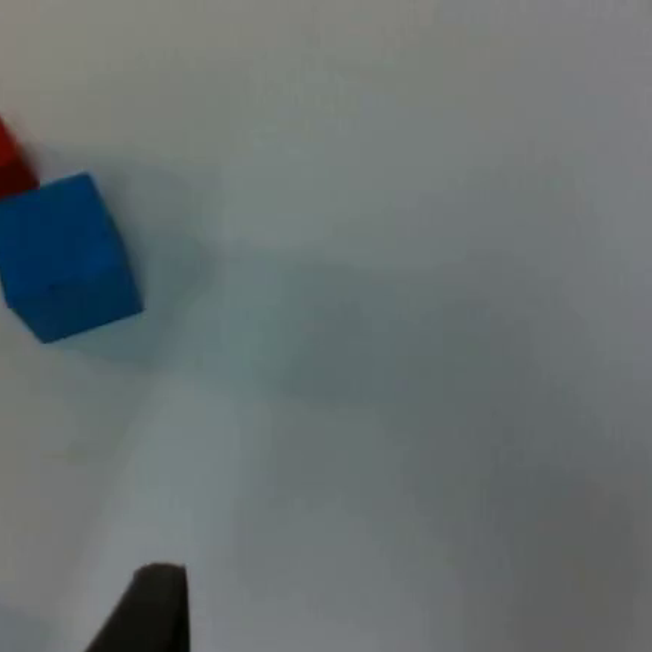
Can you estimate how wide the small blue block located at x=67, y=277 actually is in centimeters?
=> about 5.0 cm
